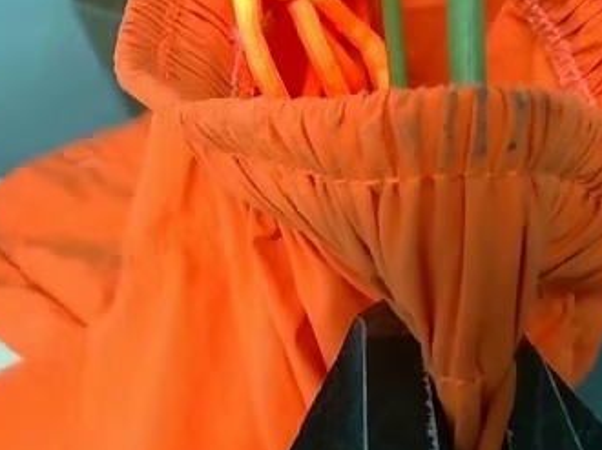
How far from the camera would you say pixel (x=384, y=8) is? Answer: 12.9 centimetres
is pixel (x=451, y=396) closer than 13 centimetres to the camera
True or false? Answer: true
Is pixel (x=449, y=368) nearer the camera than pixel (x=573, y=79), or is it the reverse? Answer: pixel (x=449, y=368)
